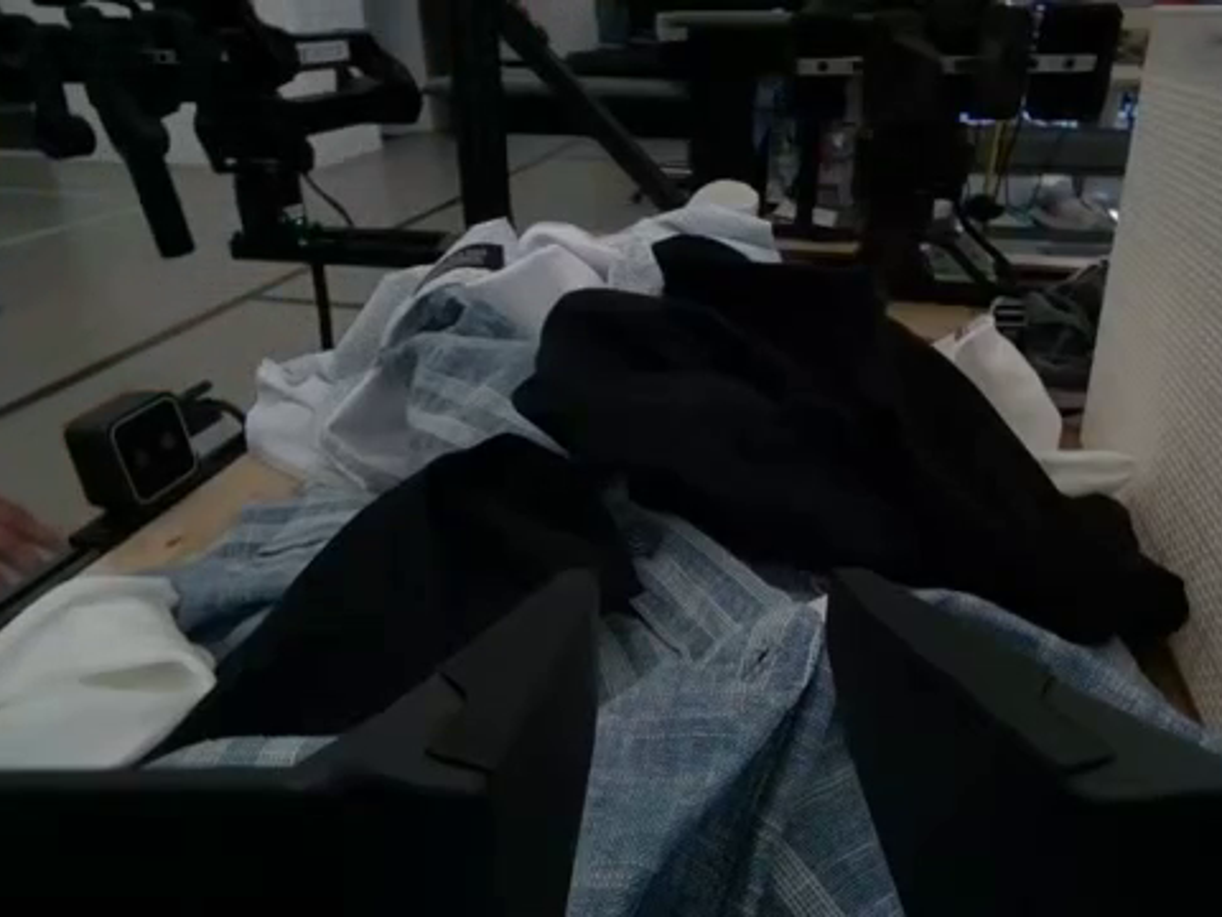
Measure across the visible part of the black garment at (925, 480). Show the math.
True size: about 24.1 cm
Endpoints: (576, 293), (1182, 618)
Apparent size = sqrt((1182 - 576)^2 + (618 - 293)^2) = 688 px
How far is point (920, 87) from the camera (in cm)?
47.7
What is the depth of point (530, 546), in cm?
21.8
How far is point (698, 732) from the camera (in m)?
0.158
